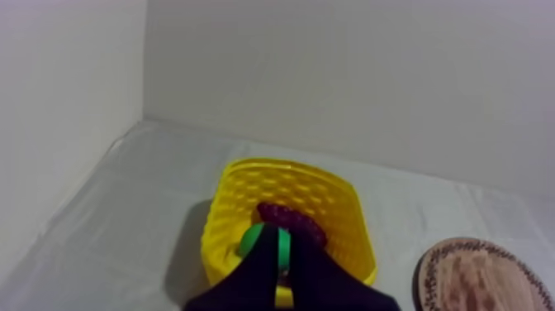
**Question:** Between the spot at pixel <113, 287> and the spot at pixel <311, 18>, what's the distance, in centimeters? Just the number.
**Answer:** 57.7

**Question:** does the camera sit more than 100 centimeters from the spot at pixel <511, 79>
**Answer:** No.

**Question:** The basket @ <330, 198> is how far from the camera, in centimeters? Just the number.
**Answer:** 46.8

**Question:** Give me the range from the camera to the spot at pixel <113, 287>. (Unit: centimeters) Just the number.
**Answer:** 35.3

